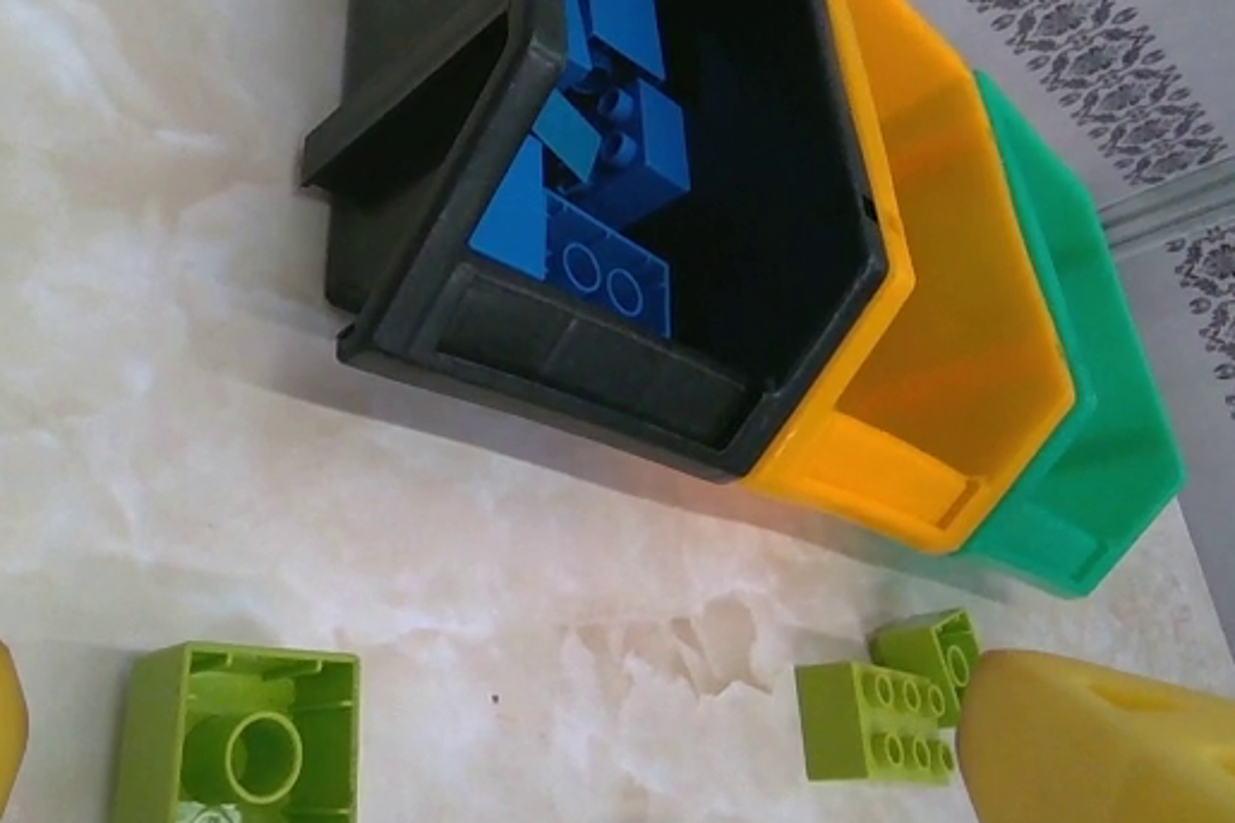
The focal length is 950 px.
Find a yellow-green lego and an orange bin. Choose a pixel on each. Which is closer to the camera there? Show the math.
Yellow-green lego: at (869, 718), depth ≈ 26.7 cm
Orange bin: at (943, 389), depth ≈ 32.3 cm
Comparison: 26.7 < 32.3
Closer: yellow-green lego
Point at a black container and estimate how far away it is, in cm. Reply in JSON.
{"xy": [454, 77], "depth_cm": 17.6}
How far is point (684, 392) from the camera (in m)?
0.222
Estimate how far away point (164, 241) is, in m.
0.188
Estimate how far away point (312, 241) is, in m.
0.214
